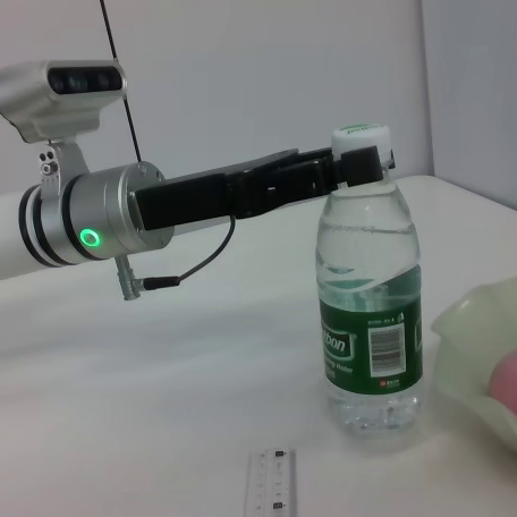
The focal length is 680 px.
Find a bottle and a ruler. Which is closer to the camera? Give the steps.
Bottle: pixel (367, 251), depth ~ 37.7 cm
Ruler: pixel (271, 466), depth ~ 41.7 cm
Depths: 37.7 < 41.7
Closer: bottle
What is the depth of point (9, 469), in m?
0.456
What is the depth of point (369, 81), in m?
0.824
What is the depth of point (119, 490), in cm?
42.0
